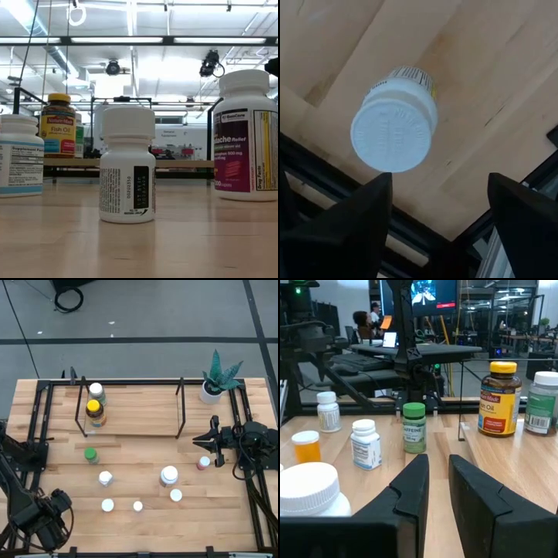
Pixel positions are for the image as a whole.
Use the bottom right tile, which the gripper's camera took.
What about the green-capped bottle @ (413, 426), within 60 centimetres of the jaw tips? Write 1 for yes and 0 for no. 1
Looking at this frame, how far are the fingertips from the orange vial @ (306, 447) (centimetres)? approximately 37.6 centimetres
